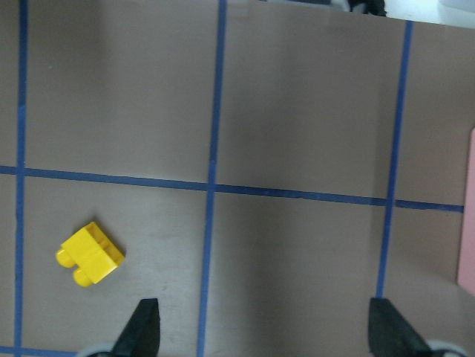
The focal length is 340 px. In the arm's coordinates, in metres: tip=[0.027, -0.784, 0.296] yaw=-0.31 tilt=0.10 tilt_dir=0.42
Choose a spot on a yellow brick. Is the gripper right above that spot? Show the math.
Yellow brick: pixel (88, 255)
Going straight down, the gripper lands at: (234, 213)
Offset right in the picture ≈ -0.179 m
Offset up in the picture ≈ -0.042 m
Picture right, in the arm's axes = (cos(yaw), sin(yaw)) = (cos(-0.31), sin(-0.31)) = (0.952, -0.305)
Picture up, in the arm's axes = (-sin(yaw), cos(yaw)) = (0.305, 0.952)
Move = offset right × picture right + offset up × picture up = -0.179 × (0.952, -0.305) + (-0.042) × (0.305, 0.952) = (-0.183, 0.015) m
New position = tip + move = (0.027, -0.784) + (-0.183, 0.015) = (-0.156, -0.769) m
Length of the move = √((-0.183)² + 0.015²) = 0.184 m
Lined up (within 0.02 m)? 0.184 ≥ 0.02, so no
